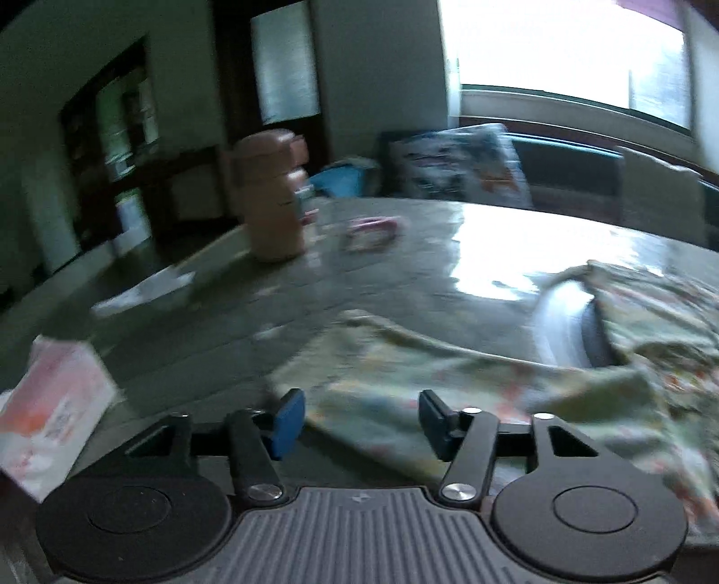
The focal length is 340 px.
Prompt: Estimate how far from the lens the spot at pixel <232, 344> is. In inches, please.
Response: ~10.6 in

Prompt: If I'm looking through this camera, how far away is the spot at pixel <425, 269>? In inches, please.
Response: ~13.6 in

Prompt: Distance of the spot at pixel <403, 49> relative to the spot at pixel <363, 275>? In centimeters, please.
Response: ~187.3 cm

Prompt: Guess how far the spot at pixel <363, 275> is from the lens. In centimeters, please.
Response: ~34.8 cm

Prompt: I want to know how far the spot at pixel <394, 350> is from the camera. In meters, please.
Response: ~0.242 m

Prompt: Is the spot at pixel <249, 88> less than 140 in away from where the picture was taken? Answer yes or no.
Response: Yes

